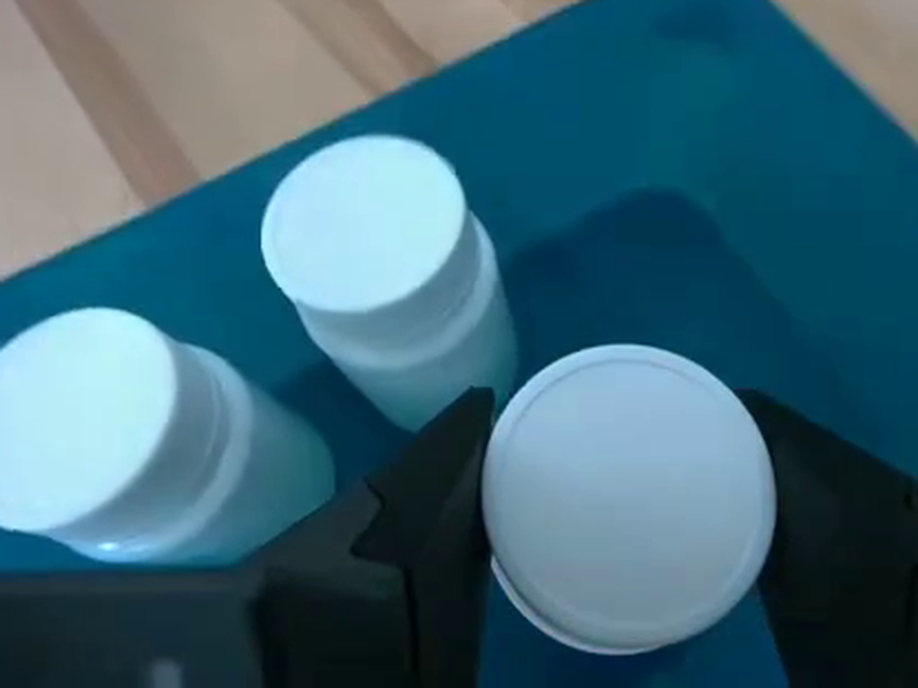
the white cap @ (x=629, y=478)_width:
3.3 centimeters
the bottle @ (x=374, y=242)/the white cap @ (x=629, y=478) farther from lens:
the bottle
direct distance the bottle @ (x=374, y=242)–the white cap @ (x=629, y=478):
6.2 centimeters
